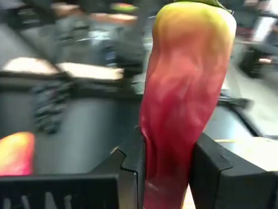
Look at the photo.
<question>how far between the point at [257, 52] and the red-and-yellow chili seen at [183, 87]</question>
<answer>Roughly 361.9 cm in a straight line.</answer>
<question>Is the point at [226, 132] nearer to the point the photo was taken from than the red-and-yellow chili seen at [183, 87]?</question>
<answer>no</answer>
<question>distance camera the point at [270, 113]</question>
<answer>It's 230.4 cm away.</answer>
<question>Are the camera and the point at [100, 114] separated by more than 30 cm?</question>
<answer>yes</answer>
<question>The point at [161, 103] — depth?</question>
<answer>It's 8.3 cm away.</answer>
